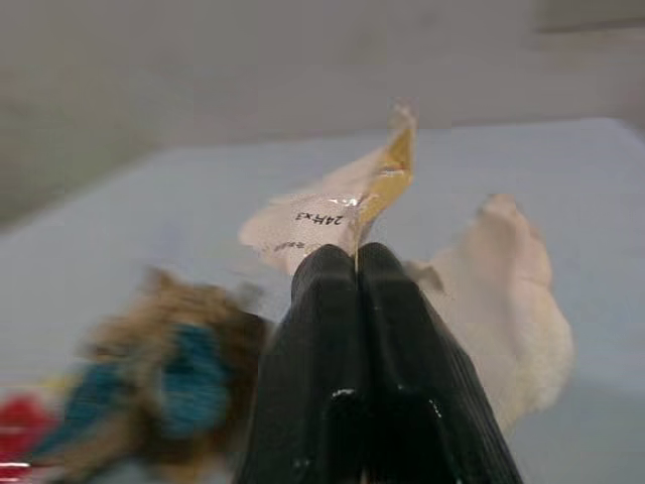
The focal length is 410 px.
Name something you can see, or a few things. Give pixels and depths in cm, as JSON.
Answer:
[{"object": "wrapper", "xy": [332, 217], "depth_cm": 13.8}]

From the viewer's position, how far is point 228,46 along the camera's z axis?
2.562ft

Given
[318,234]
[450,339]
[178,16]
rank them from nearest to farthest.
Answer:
[450,339]
[318,234]
[178,16]

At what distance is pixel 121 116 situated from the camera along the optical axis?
2.769ft

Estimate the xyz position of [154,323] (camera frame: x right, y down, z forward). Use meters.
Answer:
(-0.079, 0.041, 0.194)

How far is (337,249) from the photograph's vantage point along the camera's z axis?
0.105 metres

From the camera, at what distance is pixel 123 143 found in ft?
2.858

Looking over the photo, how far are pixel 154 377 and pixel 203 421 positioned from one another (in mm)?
30

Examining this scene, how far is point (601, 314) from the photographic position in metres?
0.227

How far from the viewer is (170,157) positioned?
0.796 metres

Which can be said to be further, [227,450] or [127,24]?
[127,24]

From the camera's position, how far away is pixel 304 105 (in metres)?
0.800

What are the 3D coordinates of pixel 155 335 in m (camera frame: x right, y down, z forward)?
(-0.077, 0.046, 0.190)

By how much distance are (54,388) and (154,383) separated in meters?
0.085

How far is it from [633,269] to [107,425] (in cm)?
31.0

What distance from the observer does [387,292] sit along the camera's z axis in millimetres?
71

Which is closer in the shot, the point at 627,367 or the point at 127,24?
the point at 627,367

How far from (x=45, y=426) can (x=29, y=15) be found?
921mm
